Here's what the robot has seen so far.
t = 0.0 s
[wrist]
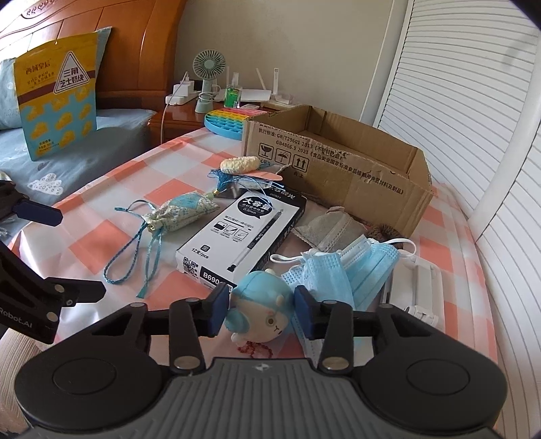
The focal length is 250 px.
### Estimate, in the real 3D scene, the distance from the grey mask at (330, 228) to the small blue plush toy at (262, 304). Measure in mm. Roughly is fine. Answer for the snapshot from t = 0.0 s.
138 mm.

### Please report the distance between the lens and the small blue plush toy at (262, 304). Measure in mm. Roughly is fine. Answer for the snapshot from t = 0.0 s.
150 mm.

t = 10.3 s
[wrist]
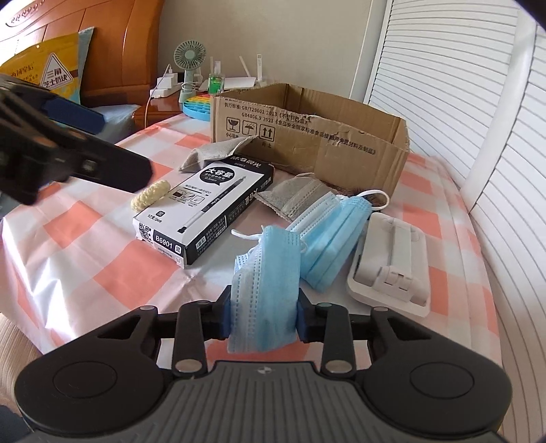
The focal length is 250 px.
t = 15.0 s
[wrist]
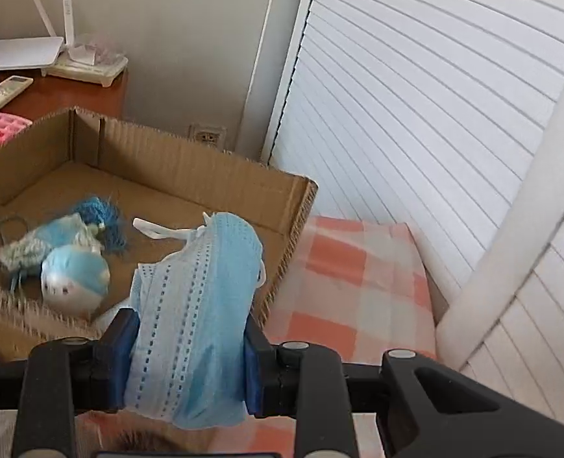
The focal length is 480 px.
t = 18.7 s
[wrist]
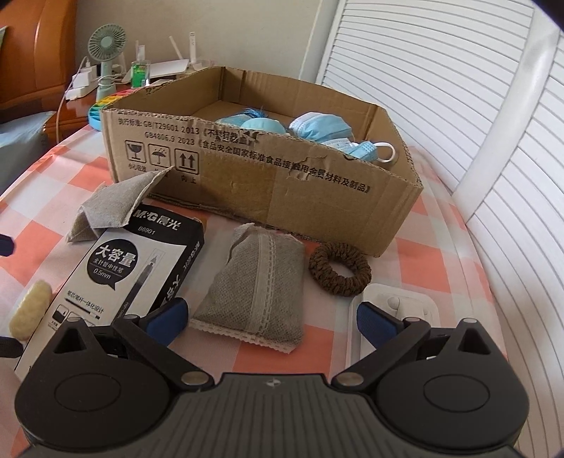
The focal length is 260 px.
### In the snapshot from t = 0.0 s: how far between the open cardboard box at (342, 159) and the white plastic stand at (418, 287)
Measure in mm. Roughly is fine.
165 mm.

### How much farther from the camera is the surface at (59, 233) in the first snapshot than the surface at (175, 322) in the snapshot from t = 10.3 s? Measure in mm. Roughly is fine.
129 mm.

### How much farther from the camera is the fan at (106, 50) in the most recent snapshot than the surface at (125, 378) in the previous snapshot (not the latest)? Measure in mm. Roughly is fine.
308 mm.

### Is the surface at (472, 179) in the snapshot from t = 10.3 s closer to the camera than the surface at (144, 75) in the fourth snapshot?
Yes.

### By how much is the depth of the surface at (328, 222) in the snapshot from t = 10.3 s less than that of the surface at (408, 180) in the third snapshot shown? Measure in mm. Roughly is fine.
371 mm.

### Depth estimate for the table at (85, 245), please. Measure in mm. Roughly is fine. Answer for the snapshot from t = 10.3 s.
192 mm.

